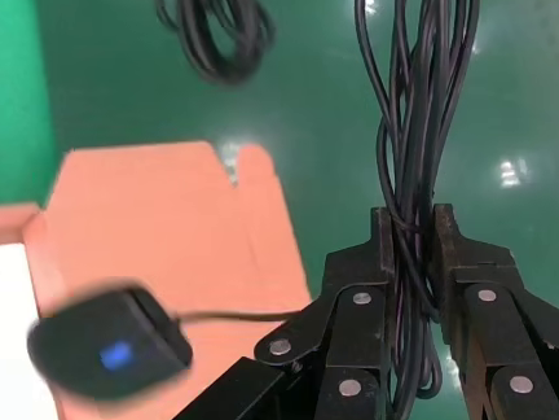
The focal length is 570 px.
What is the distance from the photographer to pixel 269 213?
60.3 cm

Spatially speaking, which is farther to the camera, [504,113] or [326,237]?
[504,113]

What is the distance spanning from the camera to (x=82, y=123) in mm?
592

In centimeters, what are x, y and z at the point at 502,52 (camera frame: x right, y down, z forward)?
(43.7, -31.0, 105.5)

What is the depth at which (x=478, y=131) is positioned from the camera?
0.918 metres

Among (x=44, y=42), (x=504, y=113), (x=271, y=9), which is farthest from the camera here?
(x=504, y=113)

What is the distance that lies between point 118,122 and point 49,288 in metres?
0.196

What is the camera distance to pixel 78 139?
0.584 m

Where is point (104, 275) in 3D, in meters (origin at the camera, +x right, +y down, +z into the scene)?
(-0.141, 0.054, 0.496)

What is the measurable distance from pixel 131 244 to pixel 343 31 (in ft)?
1.756

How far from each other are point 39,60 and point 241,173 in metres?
0.217

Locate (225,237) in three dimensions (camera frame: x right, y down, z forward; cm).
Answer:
(-4.9, 2.7, 56.5)

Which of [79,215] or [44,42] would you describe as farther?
[44,42]

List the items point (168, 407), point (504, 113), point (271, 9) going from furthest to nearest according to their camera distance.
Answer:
point (504, 113) > point (271, 9) > point (168, 407)

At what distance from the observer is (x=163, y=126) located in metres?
0.644

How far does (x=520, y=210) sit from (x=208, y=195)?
0.583 meters

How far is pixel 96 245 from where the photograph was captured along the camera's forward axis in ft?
1.640

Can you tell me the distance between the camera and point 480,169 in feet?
2.894

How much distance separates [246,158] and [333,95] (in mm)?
242

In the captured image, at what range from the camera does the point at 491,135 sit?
0.934m

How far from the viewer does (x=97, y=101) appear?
610 mm

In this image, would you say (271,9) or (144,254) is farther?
(271,9)

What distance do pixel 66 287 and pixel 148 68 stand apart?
0.282 m
